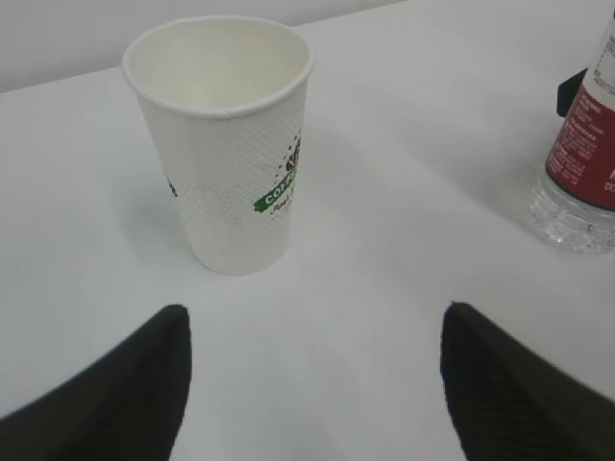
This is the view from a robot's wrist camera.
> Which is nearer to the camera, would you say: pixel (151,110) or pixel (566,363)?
Pixel (151,110)
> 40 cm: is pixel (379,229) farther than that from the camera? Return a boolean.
False
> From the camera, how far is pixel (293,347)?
23.1 cm
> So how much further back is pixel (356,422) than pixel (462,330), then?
10.1 cm
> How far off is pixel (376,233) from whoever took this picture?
28.8 cm
